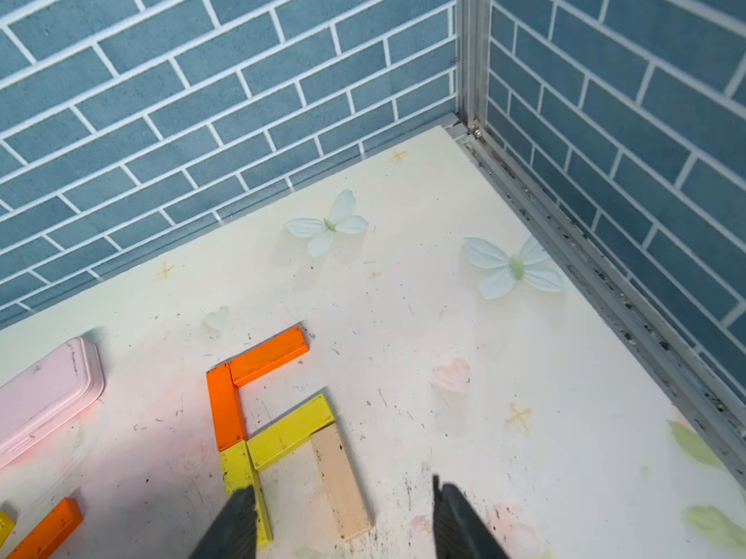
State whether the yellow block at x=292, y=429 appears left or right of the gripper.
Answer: Confirmed: left.
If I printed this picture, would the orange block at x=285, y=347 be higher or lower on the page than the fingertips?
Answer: The orange block at x=285, y=347 is higher in the picture.
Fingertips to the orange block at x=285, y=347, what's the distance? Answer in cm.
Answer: 35.2 centimetres away.
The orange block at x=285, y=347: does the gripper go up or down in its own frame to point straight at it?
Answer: It's down.
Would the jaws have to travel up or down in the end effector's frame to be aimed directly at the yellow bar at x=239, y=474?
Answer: In the gripper's own frame, pointing straight at the yellow bar at x=239, y=474 requires the gripper to move down.
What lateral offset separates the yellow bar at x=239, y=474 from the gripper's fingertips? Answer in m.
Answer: About 0.096 metres left, I think.
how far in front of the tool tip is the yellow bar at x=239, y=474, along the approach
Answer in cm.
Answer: 19.8 centimetres ahead.
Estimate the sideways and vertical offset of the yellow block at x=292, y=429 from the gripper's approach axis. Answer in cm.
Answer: The gripper should go 4.4 centimetres left and 21.2 centimetres down.
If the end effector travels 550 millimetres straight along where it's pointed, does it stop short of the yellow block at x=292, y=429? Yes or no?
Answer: No.
